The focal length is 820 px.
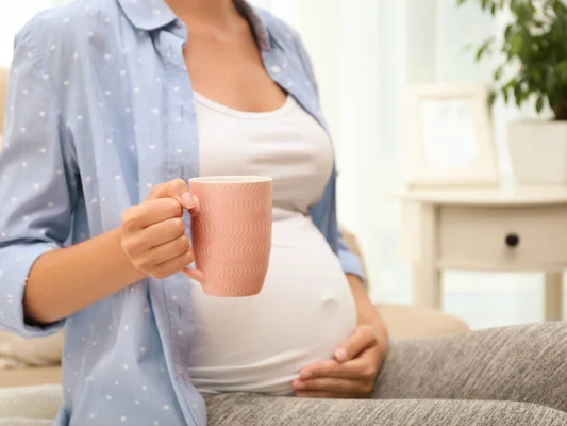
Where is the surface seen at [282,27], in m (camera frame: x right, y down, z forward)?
(0.00, -0.27, 1.20)

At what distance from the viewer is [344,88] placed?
2.41 metres

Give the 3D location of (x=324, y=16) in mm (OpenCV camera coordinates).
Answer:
(117, -556, 2338)

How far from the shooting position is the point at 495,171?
2.04m

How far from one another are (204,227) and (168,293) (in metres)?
0.18

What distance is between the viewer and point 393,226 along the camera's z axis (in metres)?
2.54

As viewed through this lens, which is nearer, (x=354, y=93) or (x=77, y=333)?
(x=77, y=333)

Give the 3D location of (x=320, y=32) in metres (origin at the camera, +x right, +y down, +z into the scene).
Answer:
(0.11, -0.51, 2.34)

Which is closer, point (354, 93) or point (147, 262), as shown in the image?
point (147, 262)

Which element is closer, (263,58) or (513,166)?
(263,58)

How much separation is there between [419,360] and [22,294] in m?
0.48

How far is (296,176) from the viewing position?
1.00 metres

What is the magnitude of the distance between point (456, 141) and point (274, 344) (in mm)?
1312

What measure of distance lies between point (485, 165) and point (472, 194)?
9.1 inches

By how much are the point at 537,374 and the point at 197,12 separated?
607 mm

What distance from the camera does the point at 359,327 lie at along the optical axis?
39.7 inches

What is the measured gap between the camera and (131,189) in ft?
2.89

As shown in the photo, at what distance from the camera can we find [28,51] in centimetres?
87

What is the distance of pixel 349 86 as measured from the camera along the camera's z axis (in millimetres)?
2411

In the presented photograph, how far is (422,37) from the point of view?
2423 millimetres

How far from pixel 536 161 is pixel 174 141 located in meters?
1.39

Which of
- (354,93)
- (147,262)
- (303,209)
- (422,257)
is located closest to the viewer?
(147,262)

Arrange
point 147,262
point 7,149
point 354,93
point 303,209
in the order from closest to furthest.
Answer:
point 147,262 < point 7,149 < point 303,209 < point 354,93
